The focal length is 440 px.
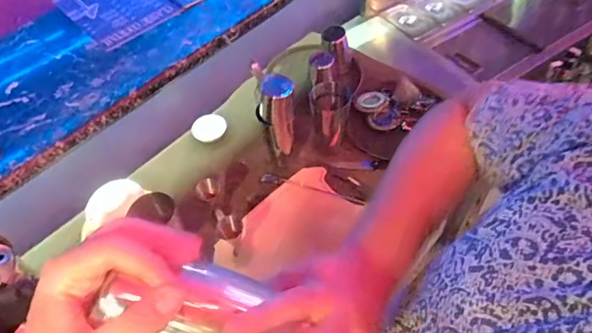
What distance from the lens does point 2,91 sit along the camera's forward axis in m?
0.909

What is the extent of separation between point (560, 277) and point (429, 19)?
137.2 cm

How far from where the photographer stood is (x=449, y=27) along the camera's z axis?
4.770ft

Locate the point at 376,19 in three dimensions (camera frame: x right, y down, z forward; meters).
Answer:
(0.265, -0.481, 1.436)

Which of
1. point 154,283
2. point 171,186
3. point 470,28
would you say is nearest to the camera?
point 154,283

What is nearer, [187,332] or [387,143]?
[187,332]

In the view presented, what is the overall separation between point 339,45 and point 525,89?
875mm

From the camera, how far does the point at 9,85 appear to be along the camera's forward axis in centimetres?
92.2

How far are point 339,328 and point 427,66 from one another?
1.201m

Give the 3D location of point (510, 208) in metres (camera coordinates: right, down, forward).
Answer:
(0.165, 0.032, 0.337)

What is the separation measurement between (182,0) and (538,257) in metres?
1.022

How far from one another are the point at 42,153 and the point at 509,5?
1.526 m

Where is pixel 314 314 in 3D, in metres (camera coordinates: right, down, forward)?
(0.014, 0.112, 0.333)

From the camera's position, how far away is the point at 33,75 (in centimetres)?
94.3

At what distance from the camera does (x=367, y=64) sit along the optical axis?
130.7cm

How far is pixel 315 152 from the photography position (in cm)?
111.0

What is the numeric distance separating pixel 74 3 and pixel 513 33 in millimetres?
1321

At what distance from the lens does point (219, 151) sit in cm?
116.7

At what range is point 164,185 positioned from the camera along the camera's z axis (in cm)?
111.3

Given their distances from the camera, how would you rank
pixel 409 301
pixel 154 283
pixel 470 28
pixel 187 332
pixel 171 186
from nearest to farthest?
1. pixel 154 283
2. pixel 187 332
3. pixel 409 301
4. pixel 171 186
5. pixel 470 28

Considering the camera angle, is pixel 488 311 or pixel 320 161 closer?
pixel 488 311

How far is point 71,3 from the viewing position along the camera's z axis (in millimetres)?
1105

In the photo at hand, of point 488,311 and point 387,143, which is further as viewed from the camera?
point 387,143
